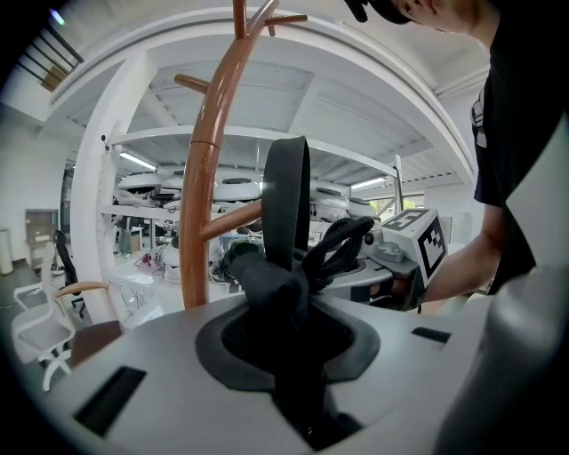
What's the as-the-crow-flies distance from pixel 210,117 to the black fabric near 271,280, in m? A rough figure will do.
Around 0.17 m
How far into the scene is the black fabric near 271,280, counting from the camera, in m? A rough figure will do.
Around 0.08 m
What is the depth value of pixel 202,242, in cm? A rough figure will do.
Around 12 cm
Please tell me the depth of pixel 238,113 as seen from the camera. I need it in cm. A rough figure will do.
Around 164 cm
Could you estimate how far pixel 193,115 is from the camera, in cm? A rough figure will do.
Around 154 cm
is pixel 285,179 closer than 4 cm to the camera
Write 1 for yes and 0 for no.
0
